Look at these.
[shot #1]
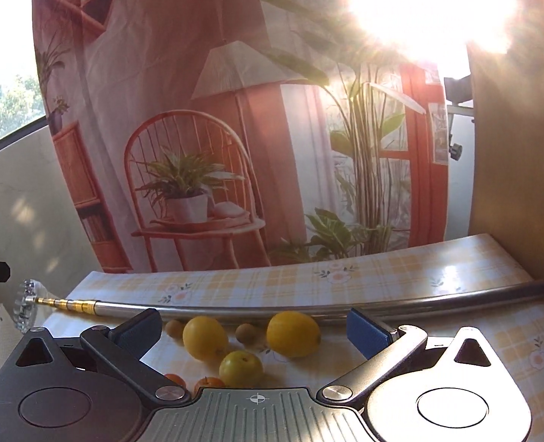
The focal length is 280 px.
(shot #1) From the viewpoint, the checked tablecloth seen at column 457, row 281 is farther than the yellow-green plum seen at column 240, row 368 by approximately 0.097 m.
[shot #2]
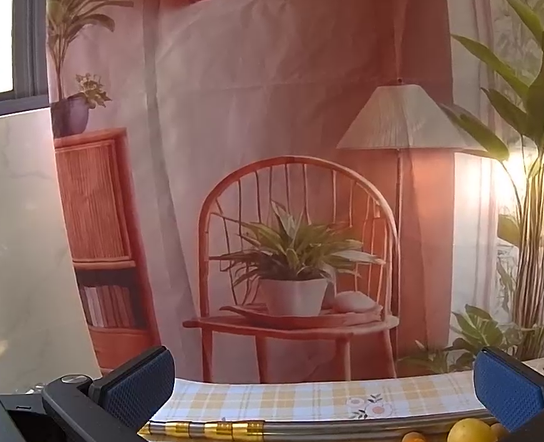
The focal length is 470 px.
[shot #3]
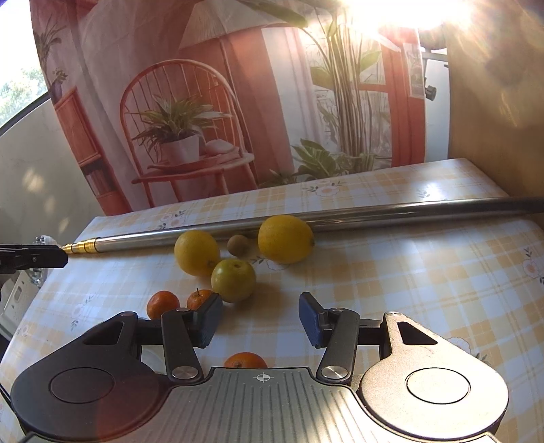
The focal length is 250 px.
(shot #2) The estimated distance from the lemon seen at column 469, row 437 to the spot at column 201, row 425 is 0.339 m.
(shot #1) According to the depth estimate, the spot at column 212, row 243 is 0.852 m from the camera.
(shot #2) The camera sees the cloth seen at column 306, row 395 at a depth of 0.664 m.
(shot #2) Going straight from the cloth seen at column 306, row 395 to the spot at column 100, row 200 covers 0.625 m.
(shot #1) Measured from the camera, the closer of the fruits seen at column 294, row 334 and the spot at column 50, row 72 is the fruits seen at column 294, row 334.
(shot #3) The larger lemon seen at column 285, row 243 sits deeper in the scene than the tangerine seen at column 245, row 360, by 0.082 m.
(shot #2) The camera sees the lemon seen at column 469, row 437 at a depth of 0.453 m.
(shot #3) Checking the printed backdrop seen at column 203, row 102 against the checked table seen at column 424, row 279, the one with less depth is the checked table.
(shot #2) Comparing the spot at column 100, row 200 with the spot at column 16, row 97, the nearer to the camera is the spot at column 100, row 200.
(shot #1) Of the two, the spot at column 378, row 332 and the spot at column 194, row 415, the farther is the spot at column 378, row 332.
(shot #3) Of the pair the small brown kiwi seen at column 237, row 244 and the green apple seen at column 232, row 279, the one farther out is the small brown kiwi.
